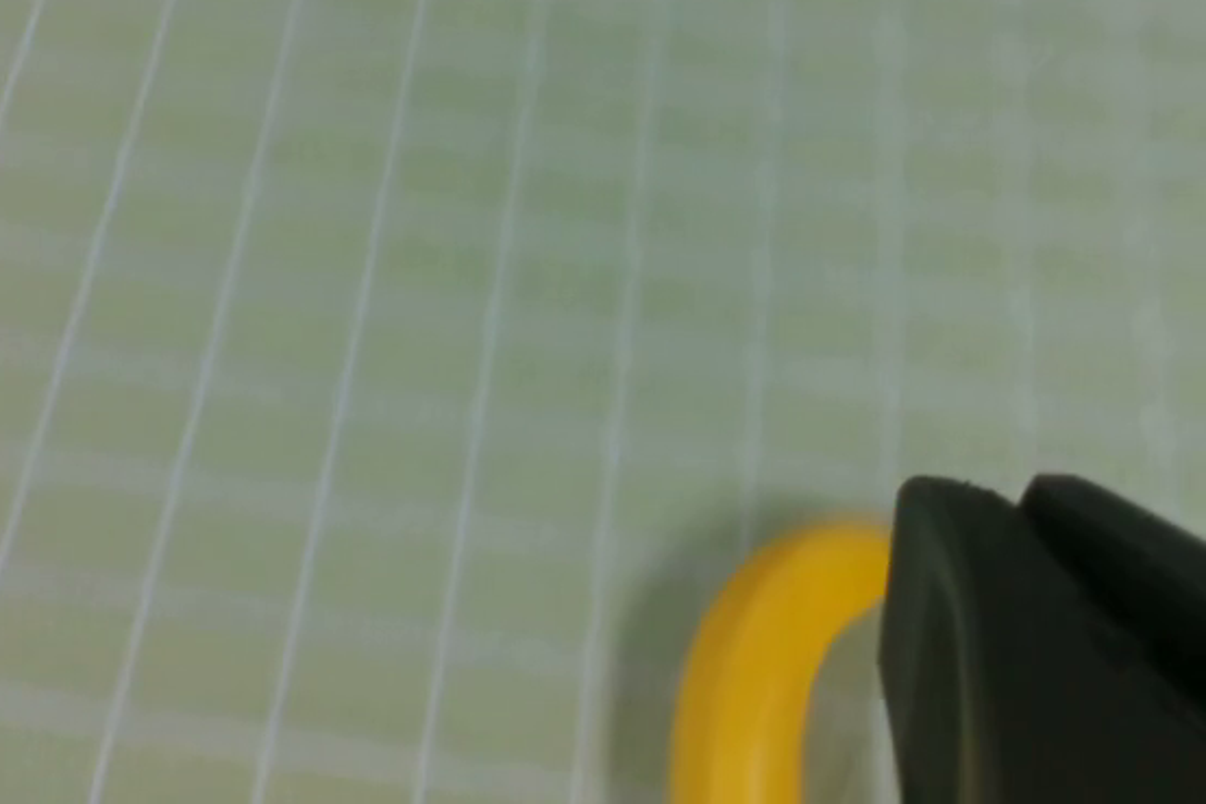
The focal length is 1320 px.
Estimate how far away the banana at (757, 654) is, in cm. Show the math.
Real size ≈ 3.8 cm
Edge pixels: (696, 630), (816, 678)
Size in the image = sqrt((816 - 696)^2 + (678 - 630)^2) = 129 px
Distance from the camera = focal length * real size / size in the image = 1320 * 3.8 / 129 = 38.9 cm
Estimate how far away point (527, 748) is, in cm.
42.0
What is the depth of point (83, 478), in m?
0.45
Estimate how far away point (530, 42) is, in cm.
53.3
